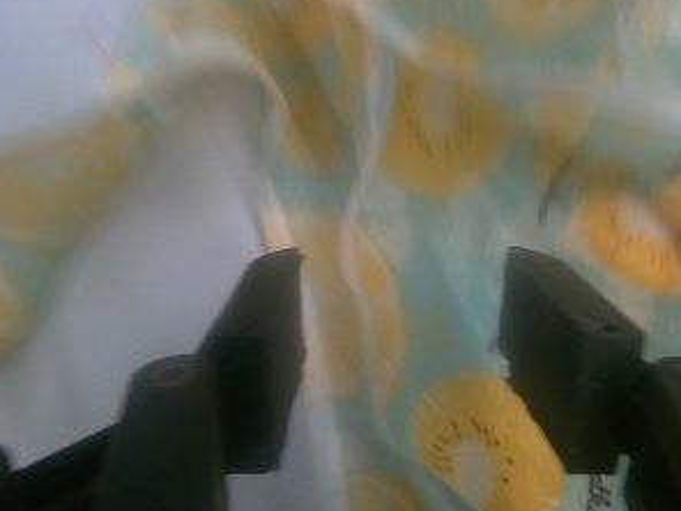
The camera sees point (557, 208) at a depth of 6.4 in.
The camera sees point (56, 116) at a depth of 6.9 in.
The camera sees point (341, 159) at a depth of 6.5 in.
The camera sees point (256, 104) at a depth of 6.7 in.
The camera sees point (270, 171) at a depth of 6.6 in.
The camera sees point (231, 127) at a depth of 6.7 in.
